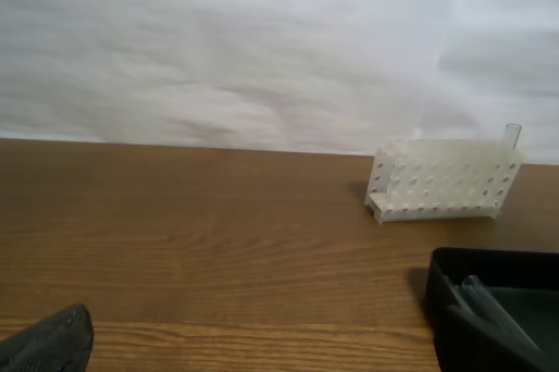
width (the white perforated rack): 10.1 cm
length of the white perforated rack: 18.4 cm
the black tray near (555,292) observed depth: 35.8 cm
